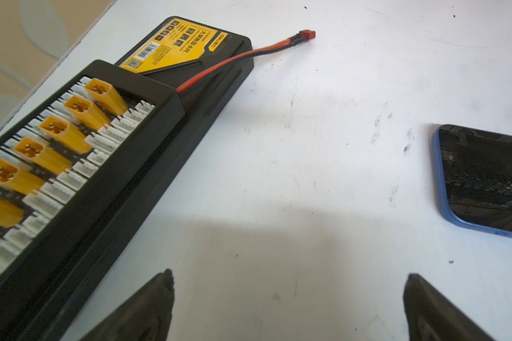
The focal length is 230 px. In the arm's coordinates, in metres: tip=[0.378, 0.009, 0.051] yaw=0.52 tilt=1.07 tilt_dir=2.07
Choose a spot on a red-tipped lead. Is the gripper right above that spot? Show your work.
Red-tipped lead: pixel (262, 52)
Where the gripper would land: (286, 295)
Error right in the picture ≈ -0.021 m
Error up in the picture ≈ 0.163 m
Picture right, in the arm's axes = (cos(yaw), sin(yaw)) = (cos(0.52), sin(0.52)) = (0.868, 0.497)
Picture up, in the arm's axes = (-sin(yaw), cos(yaw)) = (-0.497, 0.868)
Move = error right × picture right + error up × picture up = -0.021 × (0.868, 0.497) + 0.163 × (-0.497, 0.868) = (-0.099, 0.131) m
Target = tip + move = (0.378, 0.009) + (-0.099, 0.131) = (0.279, 0.140) m
Distance to move = √((-0.099)² + 0.131²) = 0.164 m
Lined up (within 0.02 m)? 0.164 ≥ 0.02, so no
